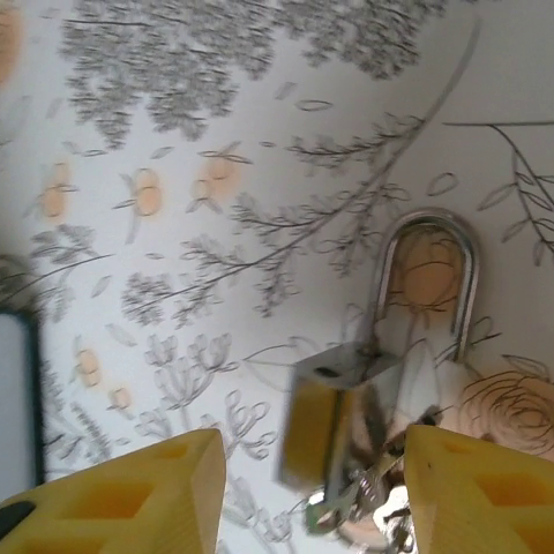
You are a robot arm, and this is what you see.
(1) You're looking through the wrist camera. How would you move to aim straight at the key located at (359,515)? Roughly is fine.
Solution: You'd go 1 cm to the right and 4 cm down.
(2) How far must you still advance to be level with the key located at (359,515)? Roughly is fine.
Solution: 1 cm forward.
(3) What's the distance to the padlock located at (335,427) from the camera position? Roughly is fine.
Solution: It's about 9 cm away.
